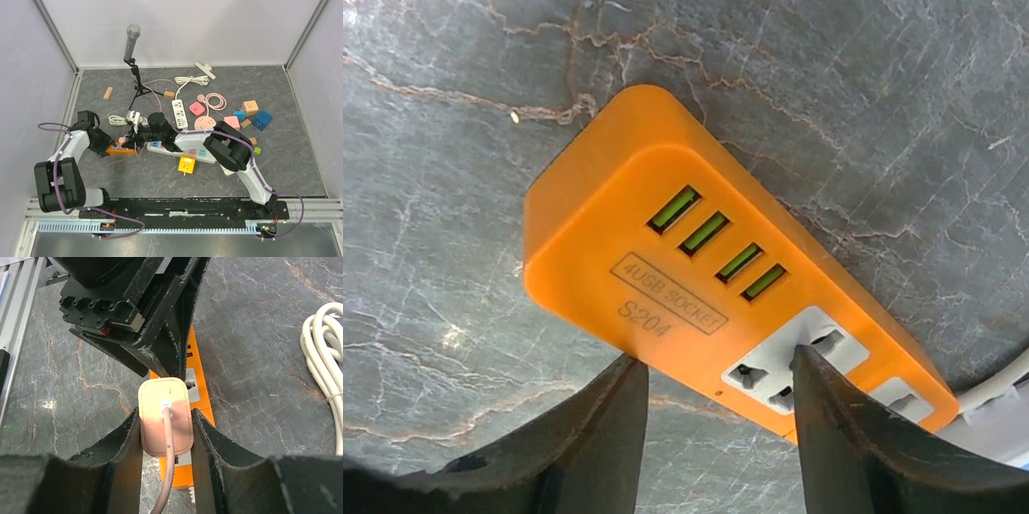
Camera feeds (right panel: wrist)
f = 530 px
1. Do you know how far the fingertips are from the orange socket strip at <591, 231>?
2.3 in.
